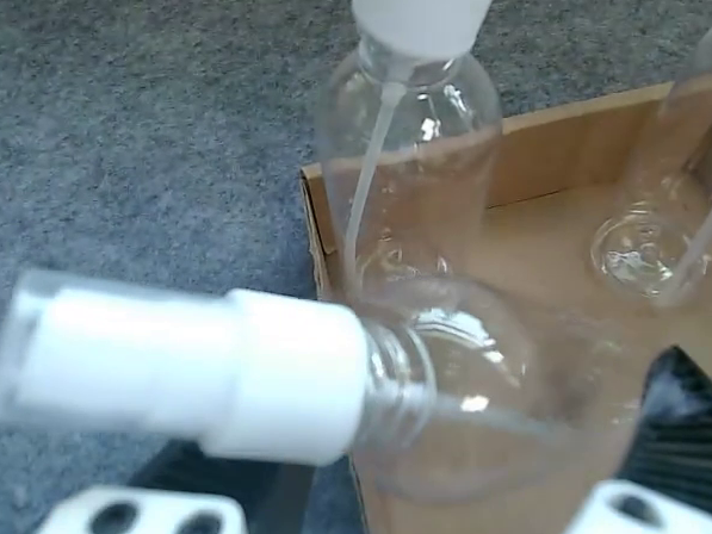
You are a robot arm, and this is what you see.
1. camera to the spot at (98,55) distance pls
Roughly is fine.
Around 269 millimeters.
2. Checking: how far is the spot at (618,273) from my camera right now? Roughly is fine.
Around 188 millimeters.
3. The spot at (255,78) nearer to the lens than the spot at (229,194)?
Nope.
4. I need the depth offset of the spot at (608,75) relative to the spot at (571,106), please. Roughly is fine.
Around 62 millimeters.
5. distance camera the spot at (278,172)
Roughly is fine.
Around 224 millimeters.
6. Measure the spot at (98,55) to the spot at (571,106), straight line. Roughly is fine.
Around 227 millimeters.
